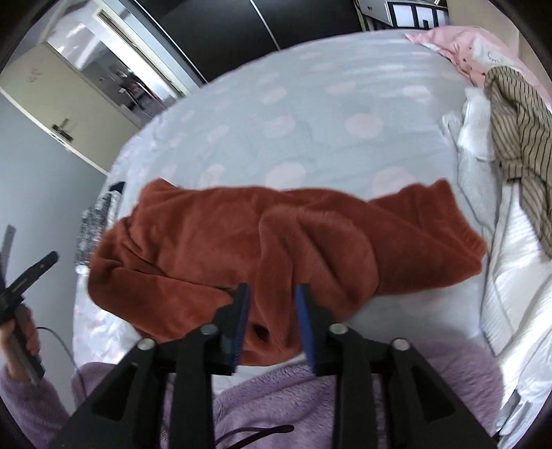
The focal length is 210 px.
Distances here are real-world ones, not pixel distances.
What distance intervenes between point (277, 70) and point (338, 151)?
0.460 metres

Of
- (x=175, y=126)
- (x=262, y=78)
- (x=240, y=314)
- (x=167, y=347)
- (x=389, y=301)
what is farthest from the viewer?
(x=175, y=126)

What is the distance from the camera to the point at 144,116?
9.008ft

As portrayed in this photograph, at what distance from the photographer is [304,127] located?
37.4cm

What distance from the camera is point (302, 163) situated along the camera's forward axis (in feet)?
1.122

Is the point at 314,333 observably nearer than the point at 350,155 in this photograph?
Yes

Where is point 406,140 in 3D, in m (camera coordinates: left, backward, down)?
(-0.218, -0.272, -0.154)

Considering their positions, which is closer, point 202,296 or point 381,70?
point 202,296

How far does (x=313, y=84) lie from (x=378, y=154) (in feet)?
0.956

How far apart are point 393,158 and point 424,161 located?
2.05 inches

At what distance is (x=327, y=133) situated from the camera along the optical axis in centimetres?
34.4

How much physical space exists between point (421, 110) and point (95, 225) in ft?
3.227

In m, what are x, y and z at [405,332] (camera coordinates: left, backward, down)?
(-0.150, -0.189, 0.112)

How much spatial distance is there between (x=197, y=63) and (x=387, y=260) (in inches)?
80.94

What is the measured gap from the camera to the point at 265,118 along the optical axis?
438 millimetres

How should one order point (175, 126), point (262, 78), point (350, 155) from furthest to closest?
1. point (175, 126)
2. point (262, 78)
3. point (350, 155)

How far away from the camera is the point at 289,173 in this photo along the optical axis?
0.345 metres

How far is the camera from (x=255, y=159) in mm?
394

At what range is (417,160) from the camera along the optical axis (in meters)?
0.254

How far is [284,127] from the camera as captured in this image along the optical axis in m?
0.397

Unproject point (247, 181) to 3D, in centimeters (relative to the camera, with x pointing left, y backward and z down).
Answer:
(4.8, -37.9, -9.7)

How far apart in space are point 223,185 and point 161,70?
1826 millimetres
